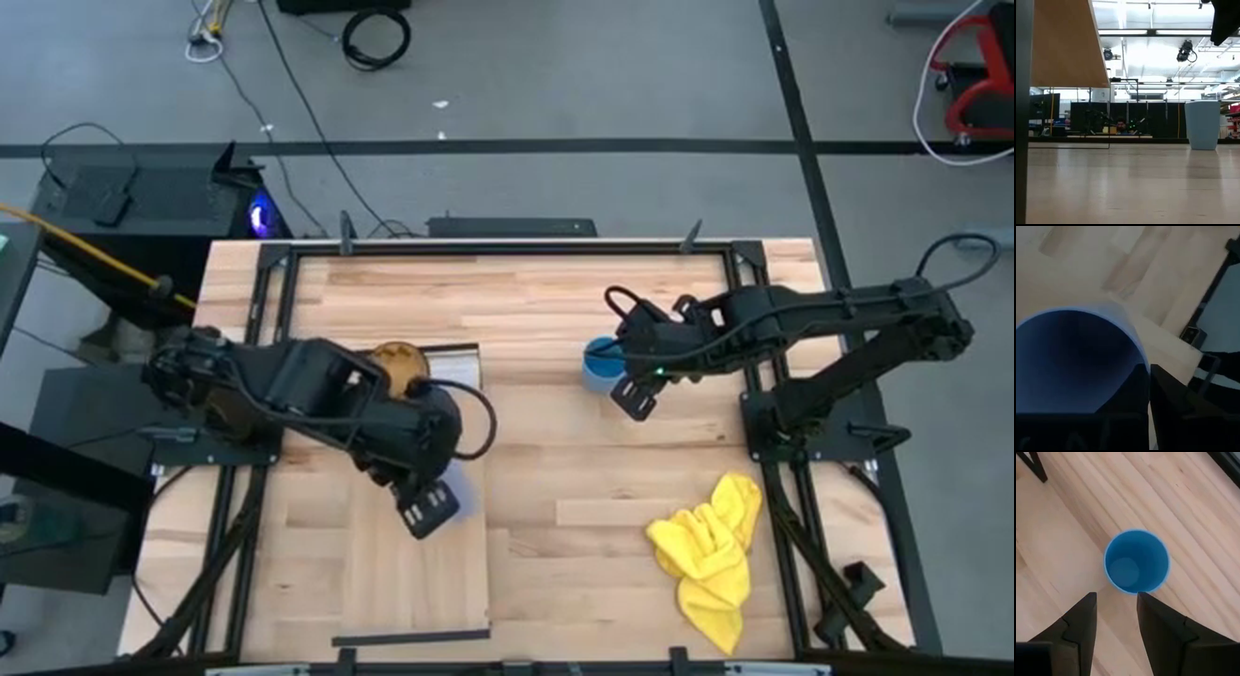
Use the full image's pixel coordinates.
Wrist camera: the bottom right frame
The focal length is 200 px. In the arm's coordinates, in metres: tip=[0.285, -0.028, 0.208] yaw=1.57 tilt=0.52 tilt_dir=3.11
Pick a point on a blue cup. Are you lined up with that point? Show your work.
Blue cup: at (1137, 561)
Where the gripper would land: (1104, 598)
Offset right in the image ≈ 0.053 m
Offset up in the image ≈ 0.061 m
Image right, in the arm's axes = (cos(yaw), sin(yaw)) = (cos(1.57), sin(1.57)) = (0.001, 1.000)
Image up, in the arm's axes = (-sin(yaw), cos(yaw)) = (-1.000, 0.001)
Move = offset right · image right + offset up · image up = 0.053 · (0.001, 1.000) + 0.061 · (-1.000, 0.001) = (-0.061, 0.053) m
New position = tip + move = (0.285, -0.028) + (-0.061, 0.053) = (0.224, 0.025) m
Distance to move = √((-0.061)² + 0.053²) = 0.081 m
Lined up (within 0.02 m)? 0.081 ≥ 0.02, so no
